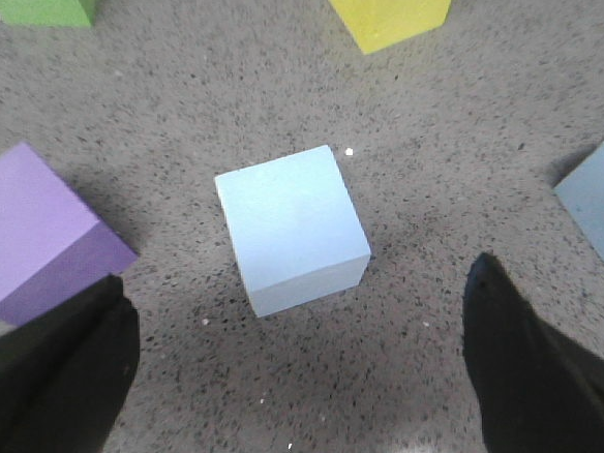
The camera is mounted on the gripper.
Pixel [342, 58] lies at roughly 13 inches from the camera.
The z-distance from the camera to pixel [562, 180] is 12 inches.
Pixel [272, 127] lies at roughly 12 inches from the camera.
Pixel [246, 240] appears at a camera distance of 9 inches.
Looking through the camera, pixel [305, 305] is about 11 inches away.
